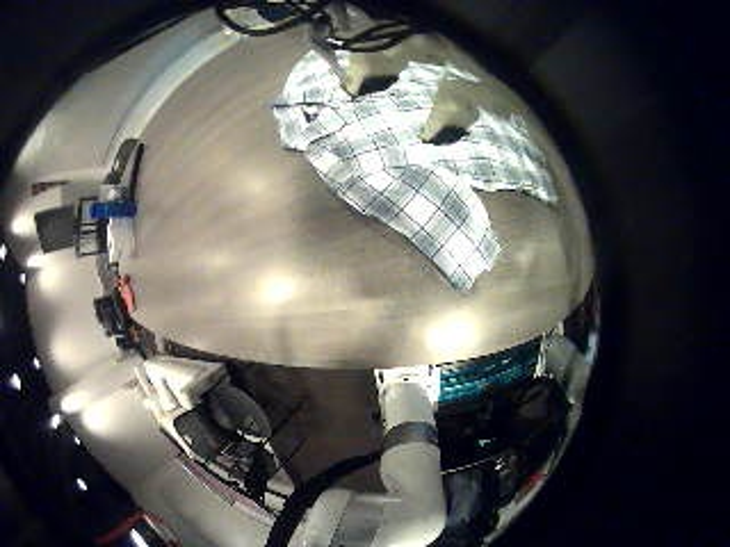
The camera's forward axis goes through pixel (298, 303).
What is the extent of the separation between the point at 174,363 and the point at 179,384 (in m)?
0.35

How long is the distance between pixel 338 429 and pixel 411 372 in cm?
142.6

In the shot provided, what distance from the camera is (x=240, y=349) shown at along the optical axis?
36.7 centimetres

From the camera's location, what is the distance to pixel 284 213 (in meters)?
0.25

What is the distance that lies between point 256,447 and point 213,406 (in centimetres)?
49.7

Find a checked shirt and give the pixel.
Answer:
[423, 149]

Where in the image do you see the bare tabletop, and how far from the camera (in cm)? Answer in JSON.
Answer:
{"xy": [274, 263], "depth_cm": 27.6}

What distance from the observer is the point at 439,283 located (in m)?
0.18

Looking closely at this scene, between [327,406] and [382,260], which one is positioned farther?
[327,406]

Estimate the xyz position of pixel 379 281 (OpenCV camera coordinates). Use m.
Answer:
(0.111, -0.030, 0.215)

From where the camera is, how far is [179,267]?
1.325 feet

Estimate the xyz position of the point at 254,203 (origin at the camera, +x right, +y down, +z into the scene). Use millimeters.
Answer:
(-74, -172, 265)

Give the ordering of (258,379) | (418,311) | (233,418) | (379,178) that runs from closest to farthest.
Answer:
1. (379,178)
2. (418,311)
3. (233,418)
4. (258,379)

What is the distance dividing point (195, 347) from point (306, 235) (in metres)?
0.46

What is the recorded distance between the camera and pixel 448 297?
179 mm

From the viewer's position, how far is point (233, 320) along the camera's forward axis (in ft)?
1.16

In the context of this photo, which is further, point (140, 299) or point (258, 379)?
point (258, 379)

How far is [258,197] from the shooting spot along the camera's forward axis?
0.26 meters

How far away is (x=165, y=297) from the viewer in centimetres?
48.0
